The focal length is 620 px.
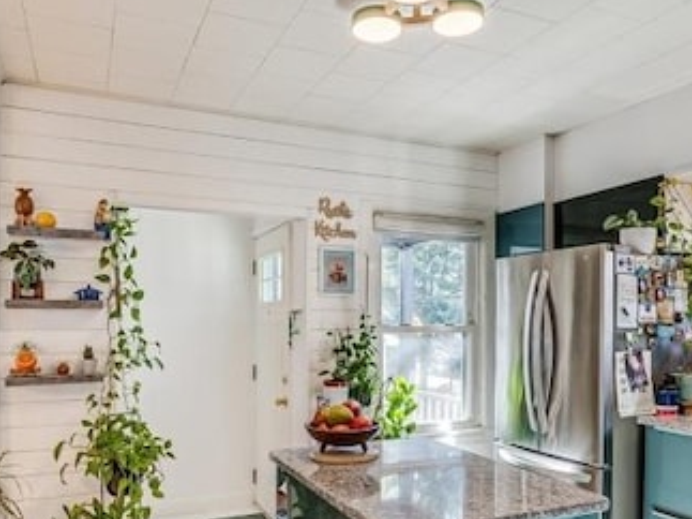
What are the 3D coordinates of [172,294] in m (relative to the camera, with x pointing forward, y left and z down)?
(4.75, 1.30, 0.28)

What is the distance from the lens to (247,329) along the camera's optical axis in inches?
197

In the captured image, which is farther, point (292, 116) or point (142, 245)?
point (142, 245)

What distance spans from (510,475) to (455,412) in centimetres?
244

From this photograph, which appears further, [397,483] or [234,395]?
[234,395]

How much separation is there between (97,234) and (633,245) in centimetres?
286

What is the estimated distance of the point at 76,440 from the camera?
3.41m

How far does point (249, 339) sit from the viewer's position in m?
4.98

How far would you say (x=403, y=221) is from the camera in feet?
14.3

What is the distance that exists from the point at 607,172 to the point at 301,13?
2264 millimetres

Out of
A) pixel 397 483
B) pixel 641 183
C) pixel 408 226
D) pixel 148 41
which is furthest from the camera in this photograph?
pixel 408 226

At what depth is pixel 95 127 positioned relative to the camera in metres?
3.62

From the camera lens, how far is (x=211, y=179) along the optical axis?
12.7 feet

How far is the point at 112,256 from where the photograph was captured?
3.55 meters

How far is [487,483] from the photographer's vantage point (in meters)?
1.98

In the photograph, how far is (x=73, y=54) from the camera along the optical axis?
123 inches

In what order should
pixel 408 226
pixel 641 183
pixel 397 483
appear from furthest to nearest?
pixel 408 226 → pixel 641 183 → pixel 397 483

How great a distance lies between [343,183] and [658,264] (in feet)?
6.59

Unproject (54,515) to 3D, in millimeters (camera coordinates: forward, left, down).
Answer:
(3326, 1582, 1401)

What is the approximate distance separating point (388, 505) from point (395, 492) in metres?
0.14

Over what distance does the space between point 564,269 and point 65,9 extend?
2613mm

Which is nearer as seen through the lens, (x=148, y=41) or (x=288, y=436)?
(x=148, y=41)

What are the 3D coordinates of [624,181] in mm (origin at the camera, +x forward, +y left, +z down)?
(3809, -1706, -465)
